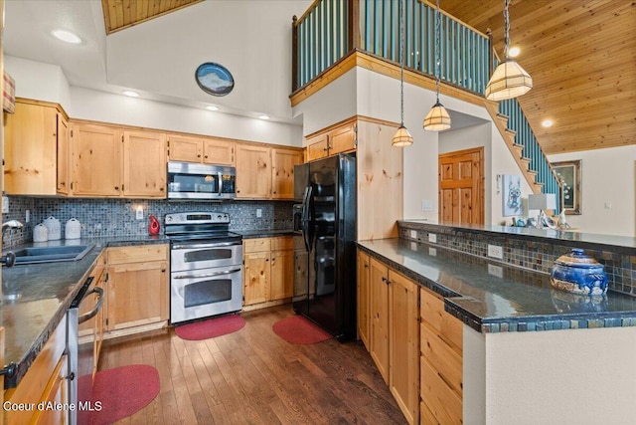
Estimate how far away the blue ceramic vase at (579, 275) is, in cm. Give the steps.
Opposite edges: (550, 275), (607, 275)
Actual size ≈ 24.2 cm
Apparent size = 607 − 550 = 57 px
Focal length ≈ 300 px
Distance = focal length × actual size ÷ apparent size = 300 × 24.2 ÷ 57 = 127.4 cm
